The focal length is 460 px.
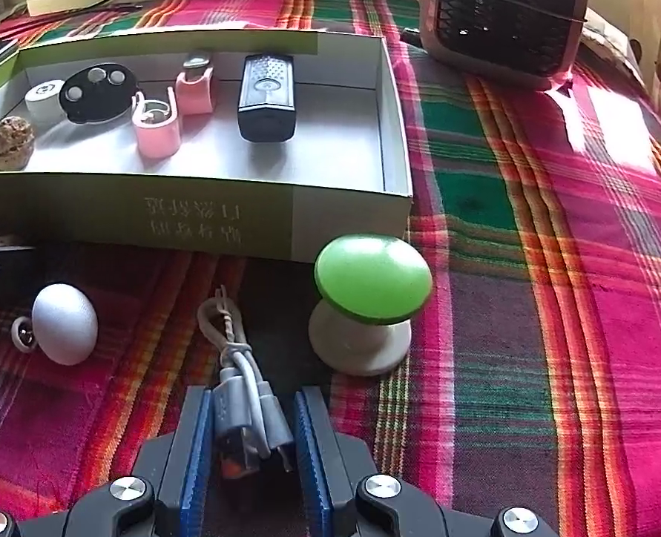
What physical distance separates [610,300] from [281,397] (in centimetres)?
14.4

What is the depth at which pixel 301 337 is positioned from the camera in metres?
0.15

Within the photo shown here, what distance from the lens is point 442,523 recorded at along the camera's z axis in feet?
0.23

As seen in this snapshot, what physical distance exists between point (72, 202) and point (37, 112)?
0.394 ft

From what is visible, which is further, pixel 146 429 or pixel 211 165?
pixel 211 165

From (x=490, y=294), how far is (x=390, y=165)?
6.7 cm

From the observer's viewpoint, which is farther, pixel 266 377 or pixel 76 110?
pixel 76 110

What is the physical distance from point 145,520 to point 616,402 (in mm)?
155

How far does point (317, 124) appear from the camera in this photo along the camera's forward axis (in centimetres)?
22.9

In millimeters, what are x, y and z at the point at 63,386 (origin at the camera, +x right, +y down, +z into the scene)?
(-84, 38, 124)

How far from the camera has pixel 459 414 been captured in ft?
0.43

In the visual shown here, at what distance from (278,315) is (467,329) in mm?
66

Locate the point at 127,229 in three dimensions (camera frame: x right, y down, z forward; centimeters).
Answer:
(-7.4, -1.5, 15.6)

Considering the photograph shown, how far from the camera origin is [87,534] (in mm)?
57

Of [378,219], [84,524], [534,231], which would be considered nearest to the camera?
[84,524]

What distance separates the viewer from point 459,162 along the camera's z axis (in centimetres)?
22.2

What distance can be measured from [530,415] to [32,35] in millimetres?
520

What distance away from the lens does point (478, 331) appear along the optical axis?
15.4 cm

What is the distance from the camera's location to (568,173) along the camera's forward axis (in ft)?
0.76

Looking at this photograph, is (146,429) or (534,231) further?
(534,231)

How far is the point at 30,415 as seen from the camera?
0.12 metres

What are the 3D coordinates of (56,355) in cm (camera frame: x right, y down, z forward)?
(-8.2, 2.6, 11.8)

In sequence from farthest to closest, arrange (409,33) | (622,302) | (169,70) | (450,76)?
(409,33)
(450,76)
(169,70)
(622,302)
